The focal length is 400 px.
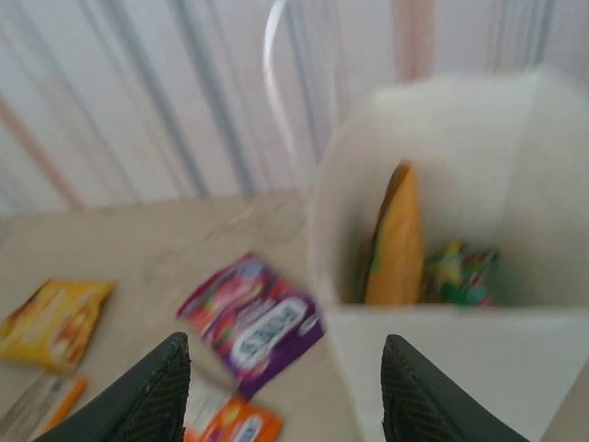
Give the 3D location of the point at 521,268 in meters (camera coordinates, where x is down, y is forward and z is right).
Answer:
(0.042, 0.358, 0.199)

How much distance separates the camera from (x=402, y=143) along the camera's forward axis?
13.11 inches

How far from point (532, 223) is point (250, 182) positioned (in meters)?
0.430

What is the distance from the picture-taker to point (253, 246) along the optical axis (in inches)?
23.05

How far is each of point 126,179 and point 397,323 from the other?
63.2cm

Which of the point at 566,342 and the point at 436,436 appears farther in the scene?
the point at 566,342

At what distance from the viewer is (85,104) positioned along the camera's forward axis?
59.0cm

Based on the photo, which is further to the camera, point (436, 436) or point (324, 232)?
point (324, 232)

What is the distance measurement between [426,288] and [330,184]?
0.558ft

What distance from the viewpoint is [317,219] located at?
0.238m

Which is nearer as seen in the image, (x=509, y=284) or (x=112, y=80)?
(x=509, y=284)

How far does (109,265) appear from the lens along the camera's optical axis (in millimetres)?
625

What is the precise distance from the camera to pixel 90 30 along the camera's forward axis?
1.670ft

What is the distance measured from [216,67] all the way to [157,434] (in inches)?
20.33

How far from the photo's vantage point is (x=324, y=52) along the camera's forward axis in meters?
0.497

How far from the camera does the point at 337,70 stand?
51.2cm

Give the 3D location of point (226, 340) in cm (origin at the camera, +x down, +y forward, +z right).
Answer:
(13.4, 45.0, -7.7)

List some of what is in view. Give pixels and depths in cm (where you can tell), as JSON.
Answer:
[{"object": "paper bag", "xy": [470, 386]}, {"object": "yellow packet", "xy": [51, 324], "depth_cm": 53.8}, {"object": "green packet", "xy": [459, 273], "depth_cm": 37.3}, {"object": "yellow-orange packet", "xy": [398, 237], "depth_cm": 29.5}, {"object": "pale strip", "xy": [36, 405], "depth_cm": 45.8}]
